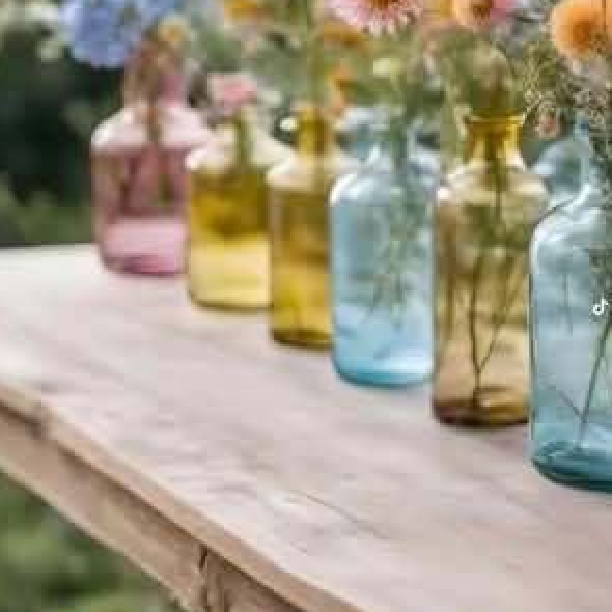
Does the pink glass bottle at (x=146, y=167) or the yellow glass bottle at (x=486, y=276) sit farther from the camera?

The pink glass bottle

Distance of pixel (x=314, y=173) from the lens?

1.46 m

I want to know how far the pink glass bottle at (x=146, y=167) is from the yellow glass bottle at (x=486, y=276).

0.39 m

